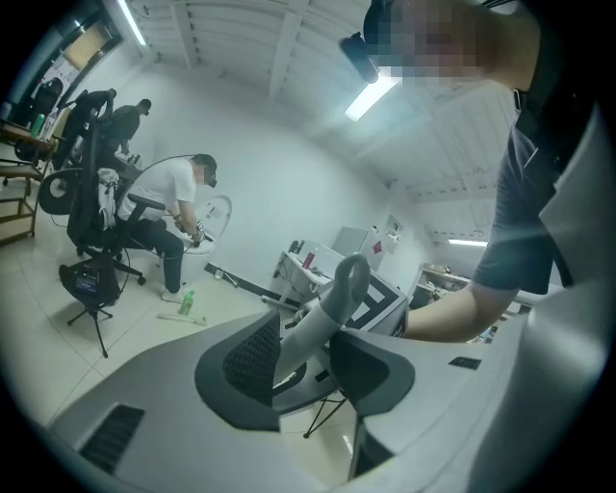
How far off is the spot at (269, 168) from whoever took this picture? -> Approx. 6.1 feet.
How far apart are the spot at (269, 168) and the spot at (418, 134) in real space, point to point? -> Approx. 6.9 feet.
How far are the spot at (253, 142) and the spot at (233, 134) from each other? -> Approx. 1.1 feet.
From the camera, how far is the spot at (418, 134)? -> Approx. 4.4 feet.
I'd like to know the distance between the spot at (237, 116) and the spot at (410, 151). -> Approx. 8.6 feet.
